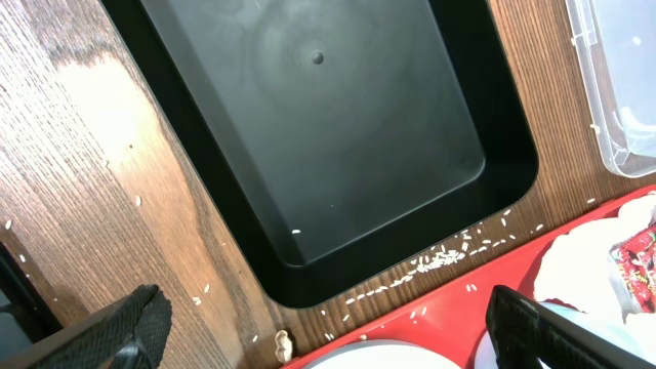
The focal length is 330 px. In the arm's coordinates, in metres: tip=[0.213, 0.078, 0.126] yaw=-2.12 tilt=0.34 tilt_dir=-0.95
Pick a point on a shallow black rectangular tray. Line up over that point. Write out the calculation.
Shallow black rectangular tray: at (340, 104)
Spot straight below the gripper: (298, 206)
Error right in the picture ≈ 0.028 m
Error up in the picture ≈ 0.070 m
Picture right, in the arm's axes = (cos(yaw), sin(yaw)) = (cos(-2.12), sin(-2.12)) = (-0.522, -0.853)
Picture up, in the arm's axes = (-sin(yaw), cos(yaw)) = (0.853, -0.522)
Move = error right · picture right + error up · picture up = 0.028 · (-0.522, -0.853) + 0.070 · (0.853, -0.522) = (0.045, -0.060) m
Target = tip + move = (0.213, 0.078) + (0.045, -0.060) = (0.258, 0.018) m
Length of the move = √(0.045² + (-0.060)²) = 0.075 m
Already lined up (within 0.02 m)? 0.075 ≥ 0.02, so no
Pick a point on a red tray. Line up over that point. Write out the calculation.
Red tray: at (447, 331)
Spot straight below the gripper: (298, 206)
Error right in the picture ≈ 0.117 m
Error up in the picture ≈ -0.103 m
Picture right, in the arm's axes = (cos(yaw), sin(yaw)) = (cos(-2.12), sin(-2.12)) = (-0.522, -0.853)
Picture up, in the arm's axes = (-sin(yaw), cos(yaw)) = (0.853, -0.522)
Move = error right · picture right + error up · picture up = 0.117 · (-0.522, -0.853) + (-0.103) · (0.853, -0.522) = (-0.149, -0.046) m
Target = tip + move = (0.213, 0.078) + (-0.149, -0.046) = (0.064, 0.032) m
Length of the move = √((-0.149)² + (-0.046)²) = 0.156 m
Already lined up (within 0.02 m)? 0.156 ≥ 0.02, so no
